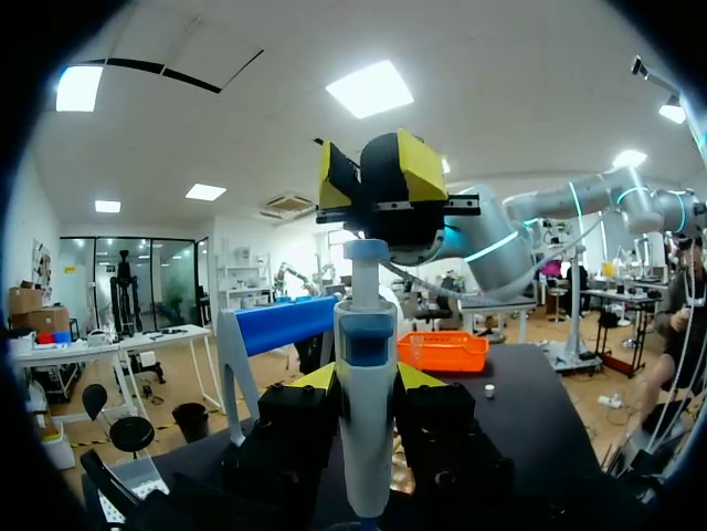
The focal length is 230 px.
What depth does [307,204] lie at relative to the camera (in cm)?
438.5

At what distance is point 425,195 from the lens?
5.66 inches

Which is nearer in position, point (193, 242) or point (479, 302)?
point (479, 302)

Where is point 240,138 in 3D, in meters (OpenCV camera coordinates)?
(-1.365, -1.517, 1.987)

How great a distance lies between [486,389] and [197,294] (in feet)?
20.405

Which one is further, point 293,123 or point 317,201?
point 317,201

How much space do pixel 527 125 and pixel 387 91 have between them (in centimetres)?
172.4

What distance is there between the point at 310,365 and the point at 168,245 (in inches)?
209.56

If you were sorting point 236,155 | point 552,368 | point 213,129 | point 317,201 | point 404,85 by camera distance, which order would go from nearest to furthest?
point 552,368 < point 404,85 < point 213,129 < point 236,155 < point 317,201

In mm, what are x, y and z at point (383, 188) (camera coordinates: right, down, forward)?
(15, -70, 177)

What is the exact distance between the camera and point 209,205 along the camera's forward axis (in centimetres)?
362.2

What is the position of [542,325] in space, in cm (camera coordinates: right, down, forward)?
(314.3, 86.2, 319.7)

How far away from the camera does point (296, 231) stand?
20.089 feet

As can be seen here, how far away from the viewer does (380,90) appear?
1504 millimetres

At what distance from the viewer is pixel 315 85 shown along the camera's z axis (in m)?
1.448

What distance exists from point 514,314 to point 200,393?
5.253 meters

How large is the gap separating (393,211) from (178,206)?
192.41 inches

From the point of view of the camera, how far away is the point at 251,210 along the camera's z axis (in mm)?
4365

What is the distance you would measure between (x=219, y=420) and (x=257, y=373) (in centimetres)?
112.7

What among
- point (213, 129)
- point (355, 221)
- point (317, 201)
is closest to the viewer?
point (355, 221)

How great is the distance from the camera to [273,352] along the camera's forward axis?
3.339m

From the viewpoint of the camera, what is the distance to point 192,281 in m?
4.707

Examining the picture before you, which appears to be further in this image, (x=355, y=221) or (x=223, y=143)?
(x=223, y=143)
